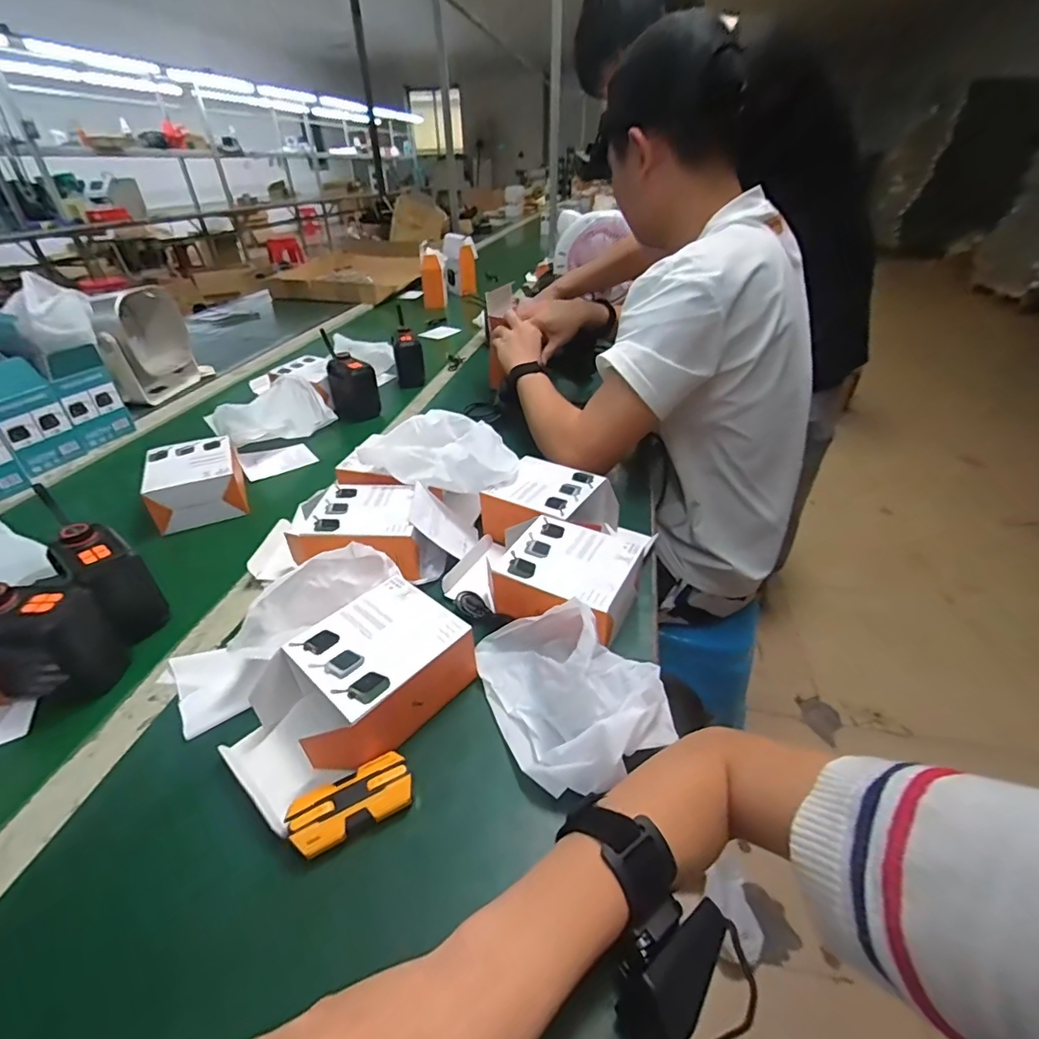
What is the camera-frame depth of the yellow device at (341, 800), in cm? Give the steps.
Edge pixels: (288, 837), (410, 773)
Real span across the line of sight ≈ 9.3 cm
Span in the image = √((410 - 288)² + (837 - 773)²) = 138 px
Focal length ≈ 510 px
Depth = focal length × real span / span in the image = 510 × 9.3 / 138 = 34.4 cm
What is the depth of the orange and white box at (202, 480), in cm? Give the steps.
Edge pixels: (141, 497), (243, 472)
Real span across the line of sight ≈ 13.4 cm
Span in the image = √((243 - 141)² + (497 - 472)²) = 105 px
Depth = focal length × real span / span in the image = 510 × 13.4 / 105 = 65.1 cm
